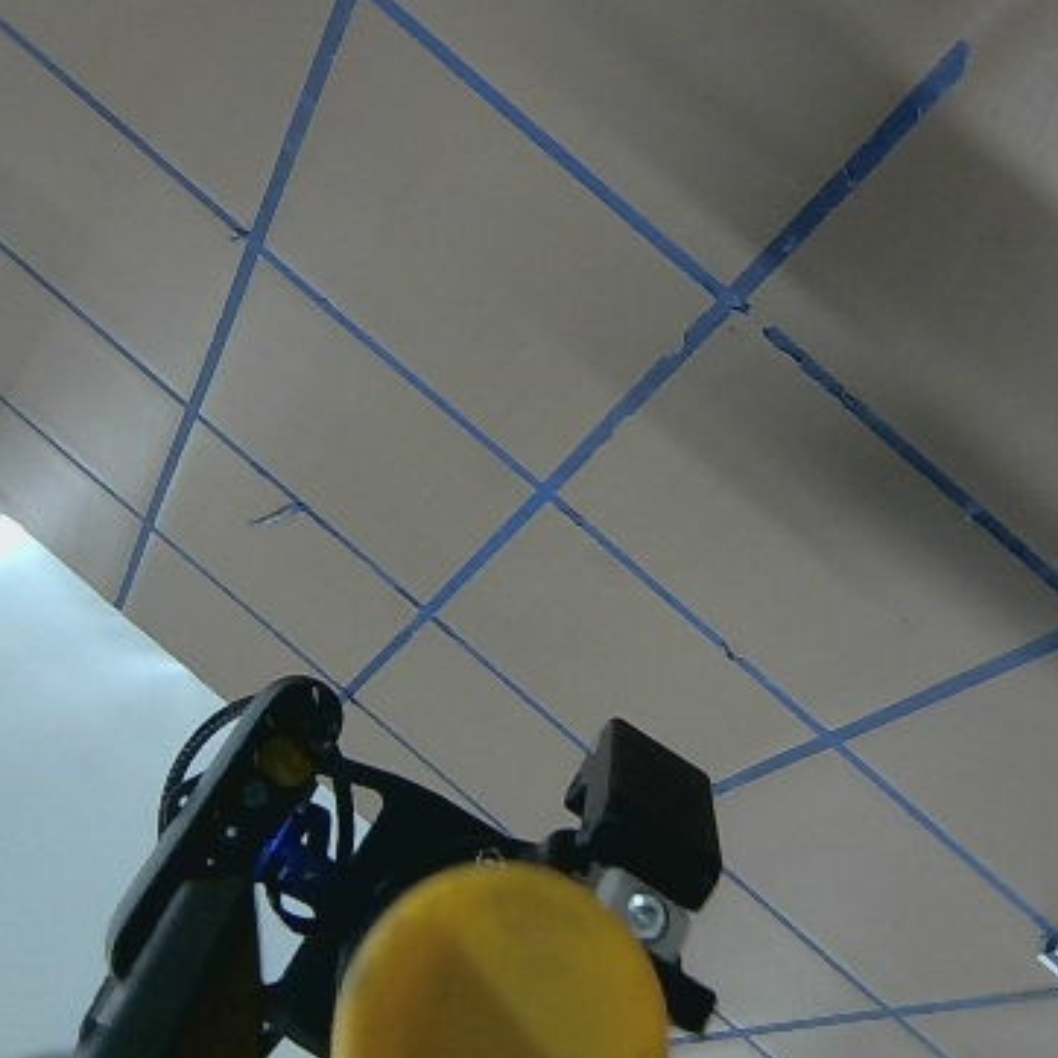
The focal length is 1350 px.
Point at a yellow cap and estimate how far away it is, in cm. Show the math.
Location: (495, 995)
Edges: (343, 987), (659, 987)
Size in the image = 659 − 343 = 316 px
Actual size ≈ 3.8 cm
Distance = focal length × actual size ÷ size in the image = 1350 × 3.8 ÷ 316 = 16.2 cm
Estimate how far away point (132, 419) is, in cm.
110.5
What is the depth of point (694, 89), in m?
0.585
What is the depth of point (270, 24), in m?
0.707
